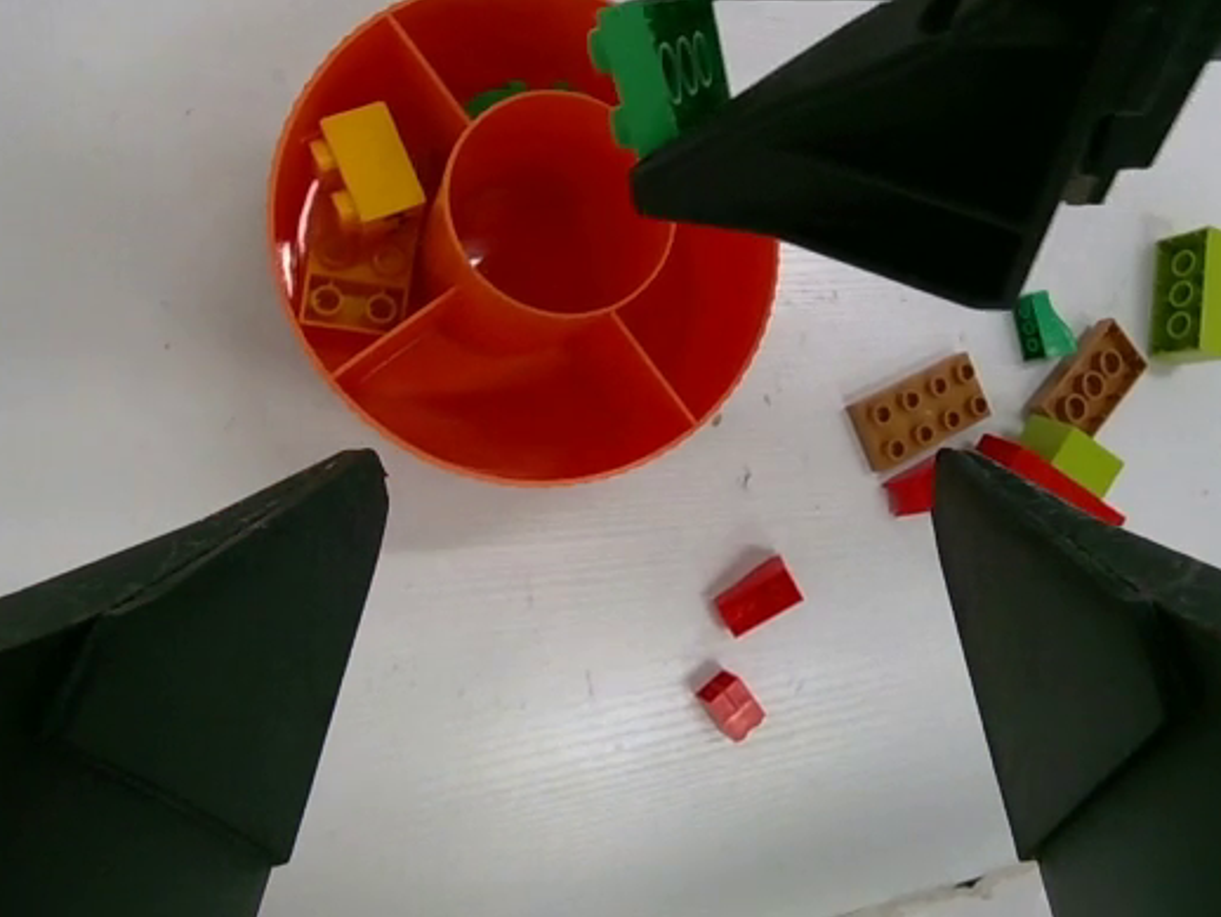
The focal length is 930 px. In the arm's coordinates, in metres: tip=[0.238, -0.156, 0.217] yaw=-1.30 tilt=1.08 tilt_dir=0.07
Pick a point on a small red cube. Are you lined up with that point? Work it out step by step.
Small red cube: pixel (724, 696)
Going straight down, the gripper lands at: (522, 489)
Gap right in the picture ≈ 0.095 m
Gap up in the picture ≈ -0.076 m
Picture right, in the arm's axes = (cos(yaw), sin(yaw)) = (cos(-1.30), sin(-1.30)) = (0.267, -0.964)
Picture up, in the arm's axes = (-sin(yaw), cos(yaw)) = (0.964, 0.267)
Move = gap right × picture right + gap up × picture up = 0.095 × (0.267, -0.964) + (-0.076) × (0.964, 0.267) = (-0.048, -0.112) m
Target = tip + move = (0.238, -0.156) + (-0.048, -0.112) = (0.190, -0.268) m
Length of the move = √((-0.048)² + (-0.112)²) = 0.122 m
Lined up (within 0.02 m)? 0.122 ≥ 0.02, so no
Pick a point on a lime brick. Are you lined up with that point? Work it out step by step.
Lime brick: pixel (1061, 444)
Going straight down, the gripper lands at: (522, 489)
Gap right in the picture ≈ 0.238 m
Gap up in the picture ≈ 0.021 m
Picture right, in the arm's axes = (cos(yaw), sin(yaw)) = (cos(-1.30), sin(-1.30)) = (0.267, -0.964)
Picture up, in the arm's axes = (-sin(yaw), cos(yaw)) = (0.964, 0.267)
Move = gap right × picture right + gap up × picture up = 0.238 × (0.267, -0.964) + 0.021 × (0.964, 0.267) = (0.084, -0.224) m
Target = tip + move = (0.238, -0.156) + (0.084, -0.224) = (0.322, -0.380) m
Length of the move = √(0.084² + (-0.224)²) = 0.239 m
Lined up (within 0.02 m)? 0.239 ≥ 0.02, so no
